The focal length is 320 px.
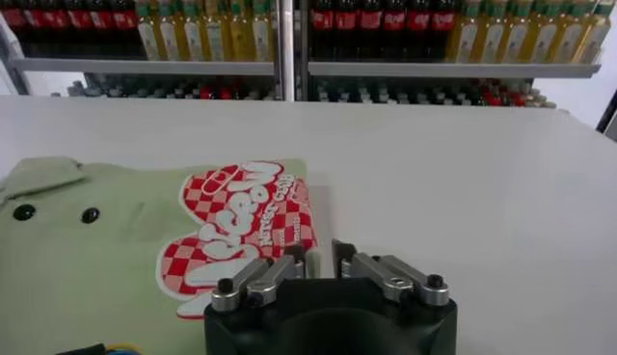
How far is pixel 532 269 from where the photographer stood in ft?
0.804

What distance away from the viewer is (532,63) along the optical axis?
37.87 inches

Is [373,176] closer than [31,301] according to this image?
No

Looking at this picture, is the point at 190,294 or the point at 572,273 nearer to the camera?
the point at 190,294

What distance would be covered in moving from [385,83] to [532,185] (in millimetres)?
975

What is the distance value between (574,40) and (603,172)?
0.830m

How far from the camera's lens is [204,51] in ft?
3.339

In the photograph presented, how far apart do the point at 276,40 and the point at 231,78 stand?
14.58 inches

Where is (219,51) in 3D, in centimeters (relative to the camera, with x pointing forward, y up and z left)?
(101.2, 40.8, 29.8)

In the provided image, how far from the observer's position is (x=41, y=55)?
105.1 centimetres

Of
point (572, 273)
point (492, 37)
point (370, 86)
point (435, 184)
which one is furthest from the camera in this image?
point (370, 86)

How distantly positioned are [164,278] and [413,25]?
981 mm

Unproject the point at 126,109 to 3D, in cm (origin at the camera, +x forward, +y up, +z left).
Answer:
(50.4, 11.1, 29.8)

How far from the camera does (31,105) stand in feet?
1.666

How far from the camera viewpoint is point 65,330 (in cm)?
19.8

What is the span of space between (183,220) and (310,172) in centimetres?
14.9

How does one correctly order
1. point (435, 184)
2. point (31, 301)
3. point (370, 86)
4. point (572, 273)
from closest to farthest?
point (31, 301) → point (572, 273) → point (435, 184) → point (370, 86)

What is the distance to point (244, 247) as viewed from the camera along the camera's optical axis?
0.238 meters

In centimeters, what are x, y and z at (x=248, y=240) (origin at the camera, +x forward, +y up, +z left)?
(24.2, -4.7, 4.9)

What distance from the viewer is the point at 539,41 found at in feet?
3.051

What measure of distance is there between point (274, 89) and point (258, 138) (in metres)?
0.847

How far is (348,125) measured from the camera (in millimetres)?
456
